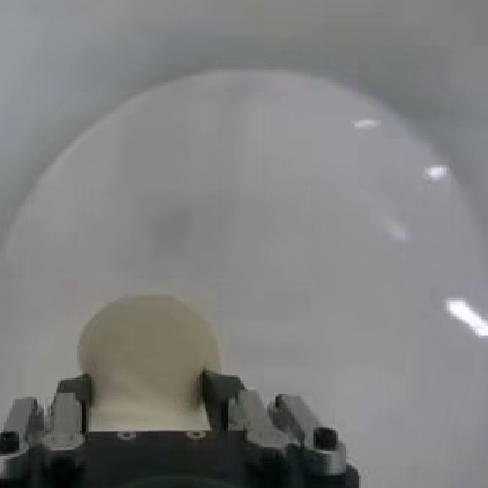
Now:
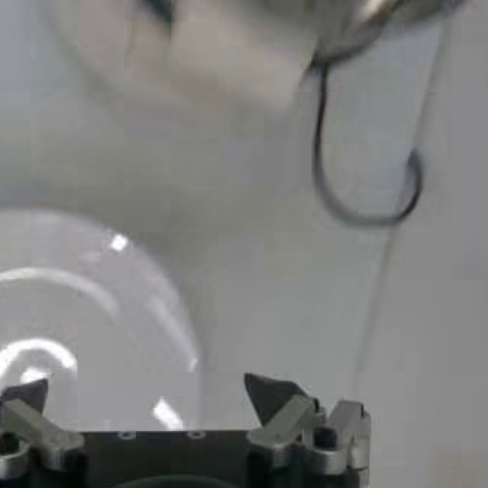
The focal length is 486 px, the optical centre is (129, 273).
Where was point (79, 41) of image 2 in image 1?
out of view
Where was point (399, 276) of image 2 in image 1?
out of view
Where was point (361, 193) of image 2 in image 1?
out of view
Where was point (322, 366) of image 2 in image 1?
out of view
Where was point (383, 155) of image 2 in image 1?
out of view
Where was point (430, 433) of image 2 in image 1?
out of view
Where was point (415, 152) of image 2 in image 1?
out of view
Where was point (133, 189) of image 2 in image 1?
[325, 34]
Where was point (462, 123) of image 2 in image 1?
out of view
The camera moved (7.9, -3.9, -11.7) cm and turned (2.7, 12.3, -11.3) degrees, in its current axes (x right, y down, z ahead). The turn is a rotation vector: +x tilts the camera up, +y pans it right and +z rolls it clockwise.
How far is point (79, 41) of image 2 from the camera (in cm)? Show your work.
Match in image 1: out of view, so can't triangulate
Estimated depth: about 42.5 cm
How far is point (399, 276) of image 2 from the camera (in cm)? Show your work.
Match in image 1: out of view, so can't triangulate
Estimated depth: about 56.9 cm
